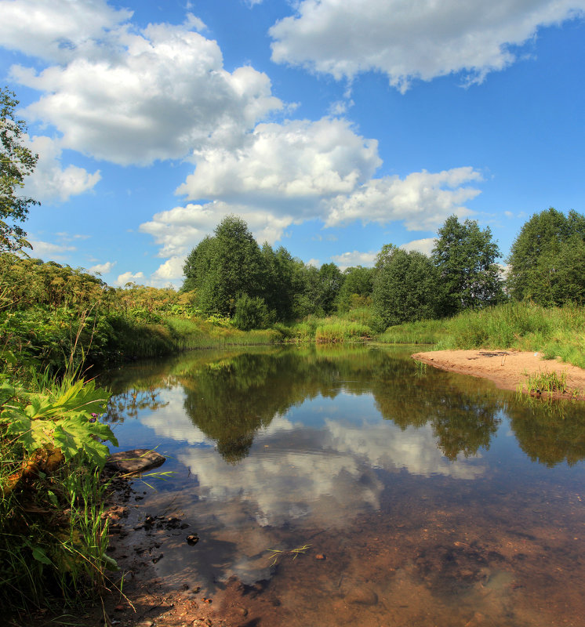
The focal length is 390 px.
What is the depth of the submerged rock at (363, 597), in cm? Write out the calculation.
Edge pixels: (345, 596), (378, 599)
Actual span ≈ 21.1 cm
Span in pixels = √((378 - 345)² + (599 - 596)²) = 33 px
Distance from the camera = focal length · actual span / span in pixels = 390 · 21.1 / 33 = 249.4 cm
